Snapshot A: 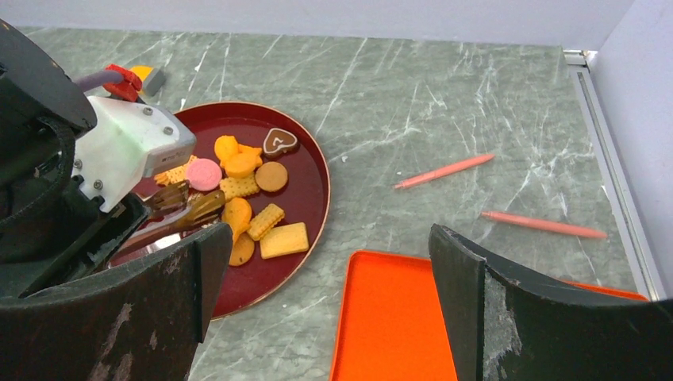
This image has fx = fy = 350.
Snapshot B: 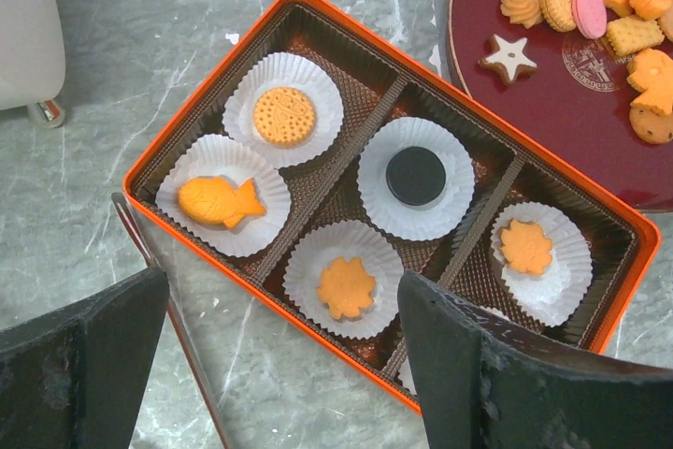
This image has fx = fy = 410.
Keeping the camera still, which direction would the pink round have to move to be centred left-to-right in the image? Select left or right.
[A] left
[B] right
[A]
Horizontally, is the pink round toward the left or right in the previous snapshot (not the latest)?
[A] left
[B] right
[A]
